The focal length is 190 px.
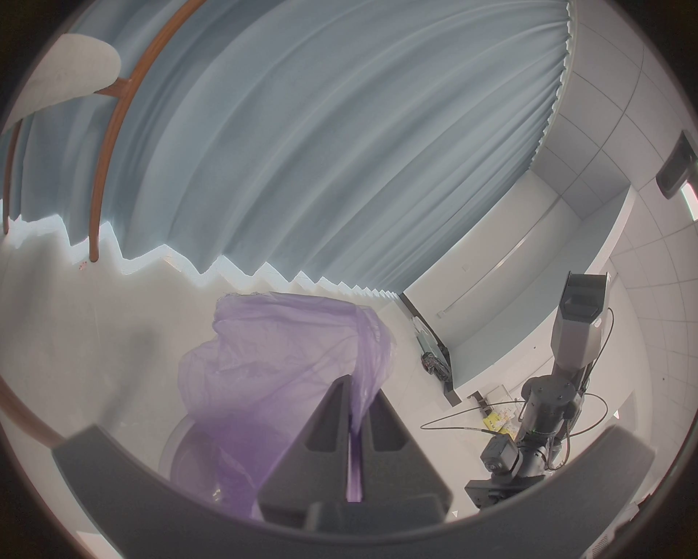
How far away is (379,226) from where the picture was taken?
886 mm

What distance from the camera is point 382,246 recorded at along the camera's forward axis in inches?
42.22

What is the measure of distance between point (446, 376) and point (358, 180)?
1.59m

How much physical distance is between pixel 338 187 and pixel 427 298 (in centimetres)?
213.4

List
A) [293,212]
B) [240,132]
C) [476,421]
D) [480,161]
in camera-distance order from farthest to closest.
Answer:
[476,421] > [480,161] > [293,212] > [240,132]

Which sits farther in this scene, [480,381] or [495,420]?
[495,420]

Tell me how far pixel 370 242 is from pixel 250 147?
73.1 cm

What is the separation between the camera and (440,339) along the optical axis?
88.87 inches

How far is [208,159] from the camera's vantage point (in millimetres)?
304

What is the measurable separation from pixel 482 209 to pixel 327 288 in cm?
186.3

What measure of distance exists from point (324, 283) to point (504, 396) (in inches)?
98.27

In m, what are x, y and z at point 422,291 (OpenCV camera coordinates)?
(0.979, 0.149, 2.366)

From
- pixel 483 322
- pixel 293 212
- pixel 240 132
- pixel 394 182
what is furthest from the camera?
pixel 483 322

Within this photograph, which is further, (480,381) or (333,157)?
(480,381)

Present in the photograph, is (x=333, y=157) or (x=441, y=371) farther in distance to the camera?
(x=441, y=371)

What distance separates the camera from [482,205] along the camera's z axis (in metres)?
1.59

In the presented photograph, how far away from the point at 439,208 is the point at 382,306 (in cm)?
95.3

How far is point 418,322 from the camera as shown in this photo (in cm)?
207.7

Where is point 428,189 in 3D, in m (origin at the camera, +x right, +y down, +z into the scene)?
(0.401, -0.456, 0.843)

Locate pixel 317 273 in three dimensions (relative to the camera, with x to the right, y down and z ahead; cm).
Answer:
(-14.4, -3.4, 89.3)

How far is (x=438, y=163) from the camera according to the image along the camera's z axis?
71.2 cm

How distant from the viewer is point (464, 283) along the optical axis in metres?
2.16

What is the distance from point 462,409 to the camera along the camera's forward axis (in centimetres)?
132.1
